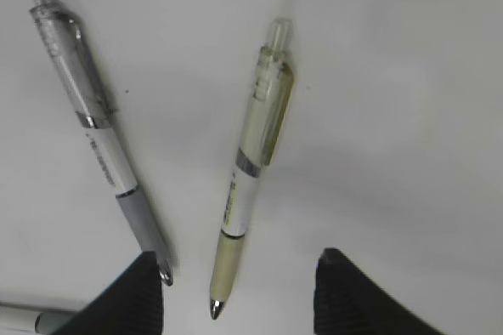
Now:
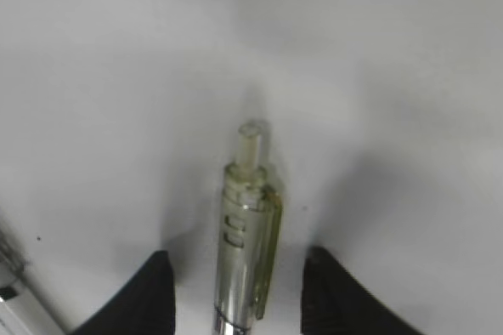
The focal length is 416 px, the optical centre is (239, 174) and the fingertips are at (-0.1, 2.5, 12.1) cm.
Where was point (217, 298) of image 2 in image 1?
[241, 141]
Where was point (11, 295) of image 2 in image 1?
[101, 126]
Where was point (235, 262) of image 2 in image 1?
[257, 112]
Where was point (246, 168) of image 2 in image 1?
[275, 47]
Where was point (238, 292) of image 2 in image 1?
[256, 134]
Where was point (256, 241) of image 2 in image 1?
[273, 99]
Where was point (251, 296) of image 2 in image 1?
[264, 141]
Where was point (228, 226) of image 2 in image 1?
[257, 86]
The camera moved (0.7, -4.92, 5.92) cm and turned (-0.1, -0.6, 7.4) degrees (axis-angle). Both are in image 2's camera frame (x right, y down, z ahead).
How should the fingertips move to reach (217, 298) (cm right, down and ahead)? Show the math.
Match in image 1: (241, 141)
Lens distortion: small
With the camera's turn undone = (241, 141) rotated by (0.1, 0.6, -7.4) degrees = (241, 140)
Parallax in y = 140 - 298 = -158 px
Pixels from centre = 140 - 174 = -34 px
Depth = (focal length * move down - pixels from centre * move ahead) / parallax = (416 * (-4.92) - (-34) * 5.92) / (-158) = (-2046.72 - (-201.28)) / (-158) = -1845.44 / (-158) = 11.7 cm
Right of the camera = (x - centre x) * depth / focal length = (217 - 239) * 11.7 / 416 = -0.6 cm
Down from the camera = (y - centre y) * depth / focal length = (298 - 174) * 11.7 / 416 = 3.5 cm
Offset = (right, down, depth) - fingertips = (-0.6, 3.5, 11.7) - (-0.1, 2.5, 12.1) = (-0.5, 1.0, -0.4) cm
If I closed now, would that point be between the fingertips? yes
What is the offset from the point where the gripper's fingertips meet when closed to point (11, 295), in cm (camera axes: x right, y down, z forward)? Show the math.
Match in image 1: (101, 126)
Lens distortion: small
With the camera's turn undone = (101, 126) rotated by (0.1, 0.6, -7.4) degrees = (101, 143)
Parallax in y = 143 - 295 = -152 px
Pixels from centre = 143 - 174 = -31 px
Depth = (focal length * move down - pixels from centre * move ahead) / parallax = (416 * (-4.92) - (-31) * 5.92) / (-152) = (-2046.72 - (-183.52)) / (-152) = -1863.2 / (-152) = 12.3 cm
Right of the camera = (x - centre x) * depth / focal length = (11 - 239) * 12.3 / 416 = -6.7 cm
Down from the camera = (y - centre y) * depth / focal length = (295 - 174) * 12.3 / 416 = 3.6 cm
Offset = (right, down, depth) - fingertips = (-6.7, 3.6, 12.3) - (-0.1, 2.5, 12.1) = (-6.6, 1.1, 0.2) cm
If I closed now, would that point be between the fingertips? no
